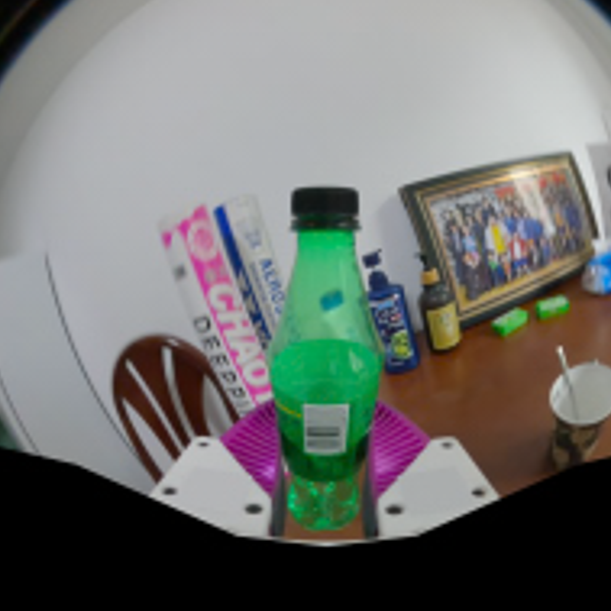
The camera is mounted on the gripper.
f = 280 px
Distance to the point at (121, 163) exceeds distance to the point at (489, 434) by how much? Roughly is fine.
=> Something like 36 cm.
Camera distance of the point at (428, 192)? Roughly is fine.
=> Close to 55 cm.
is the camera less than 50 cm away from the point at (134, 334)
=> nope
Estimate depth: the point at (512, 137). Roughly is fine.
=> About 51 cm from the camera.
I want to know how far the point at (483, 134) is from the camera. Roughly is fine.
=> The point at (483, 134) sits about 53 cm away.
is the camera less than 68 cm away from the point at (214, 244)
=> yep
